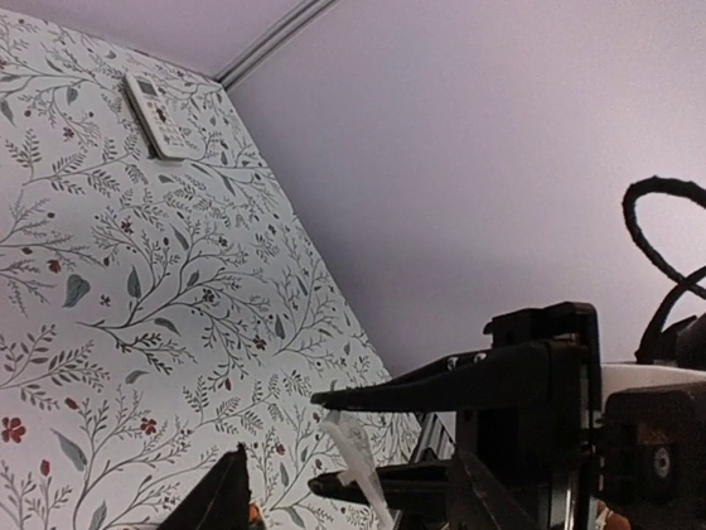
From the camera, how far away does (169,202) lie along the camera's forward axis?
1.414 ft

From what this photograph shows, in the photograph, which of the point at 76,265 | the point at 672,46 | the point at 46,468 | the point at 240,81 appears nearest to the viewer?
the point at 46,468

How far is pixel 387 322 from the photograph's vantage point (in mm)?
720

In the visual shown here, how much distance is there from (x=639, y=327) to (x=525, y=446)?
2.044 ft

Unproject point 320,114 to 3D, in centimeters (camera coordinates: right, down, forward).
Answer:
(-5.6, -26.4, 72.2)

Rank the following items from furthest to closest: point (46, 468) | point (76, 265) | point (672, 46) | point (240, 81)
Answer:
point (240, 81) > point (672, 46) > point (76, 265) > point (46, 468)

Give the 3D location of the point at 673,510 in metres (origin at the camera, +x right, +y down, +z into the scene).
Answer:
(0.071, 0.055, 0.067)

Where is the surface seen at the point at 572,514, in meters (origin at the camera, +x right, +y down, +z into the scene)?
(0.081, 0.093, 0.127)

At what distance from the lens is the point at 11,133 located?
27.4cm

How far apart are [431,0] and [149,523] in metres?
0.800

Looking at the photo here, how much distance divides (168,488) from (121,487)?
1.51 inches

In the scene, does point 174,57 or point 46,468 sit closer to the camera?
point 46,468

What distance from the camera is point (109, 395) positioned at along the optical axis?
259 mm

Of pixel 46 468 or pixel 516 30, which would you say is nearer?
pixel 46 468

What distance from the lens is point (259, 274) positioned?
512 millimetres

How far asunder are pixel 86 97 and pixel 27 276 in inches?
9.47

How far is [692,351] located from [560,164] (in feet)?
1.761

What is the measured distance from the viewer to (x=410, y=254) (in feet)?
2.290

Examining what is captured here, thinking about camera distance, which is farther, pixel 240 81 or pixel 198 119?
pixel 240 81

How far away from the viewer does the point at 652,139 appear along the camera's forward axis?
1.821 ft

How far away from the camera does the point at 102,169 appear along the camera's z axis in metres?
0.361

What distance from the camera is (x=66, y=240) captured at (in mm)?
288

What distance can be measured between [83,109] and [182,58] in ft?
1.032
